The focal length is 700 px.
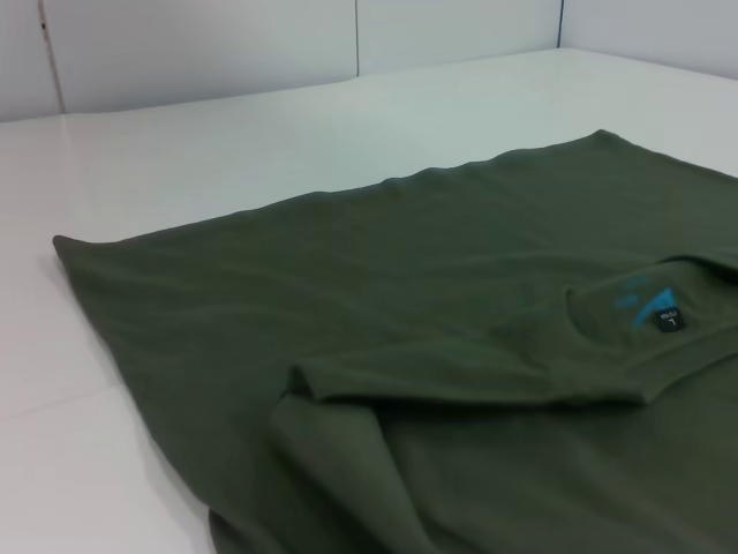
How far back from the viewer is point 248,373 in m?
0.353

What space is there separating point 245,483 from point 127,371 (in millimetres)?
113

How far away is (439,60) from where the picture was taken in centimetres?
105.0

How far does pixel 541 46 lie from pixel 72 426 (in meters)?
1.019

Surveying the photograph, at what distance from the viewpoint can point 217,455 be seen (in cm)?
29.2

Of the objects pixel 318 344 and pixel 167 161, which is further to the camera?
pixel 167 161

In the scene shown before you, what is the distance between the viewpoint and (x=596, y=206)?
0.534m

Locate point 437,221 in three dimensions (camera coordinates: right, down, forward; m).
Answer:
(0.057, -0.045, 0.522)

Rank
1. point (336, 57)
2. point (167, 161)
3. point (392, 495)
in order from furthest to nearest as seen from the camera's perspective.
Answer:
point (336, 57)
point (167, 161)
point (392, 495)

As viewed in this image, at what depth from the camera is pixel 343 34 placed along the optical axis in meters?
0.958

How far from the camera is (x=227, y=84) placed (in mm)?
911

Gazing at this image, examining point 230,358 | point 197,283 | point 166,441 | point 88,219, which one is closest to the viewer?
point 166,441

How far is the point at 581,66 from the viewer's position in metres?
1.012

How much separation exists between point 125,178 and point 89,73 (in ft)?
0.891

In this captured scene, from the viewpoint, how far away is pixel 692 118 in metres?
0.763

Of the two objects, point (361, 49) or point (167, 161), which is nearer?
point (167, 161)

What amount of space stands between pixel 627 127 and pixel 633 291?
0.384m

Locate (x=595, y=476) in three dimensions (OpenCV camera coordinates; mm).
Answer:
(94, 78, 283)

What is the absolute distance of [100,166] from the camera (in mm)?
661

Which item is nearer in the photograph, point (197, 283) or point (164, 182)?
point (197, 283)

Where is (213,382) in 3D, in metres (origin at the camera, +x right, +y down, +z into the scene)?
(-0.072, 0.050, 0.345)

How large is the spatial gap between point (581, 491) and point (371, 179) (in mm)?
384

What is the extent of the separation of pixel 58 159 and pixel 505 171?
16.67 inches
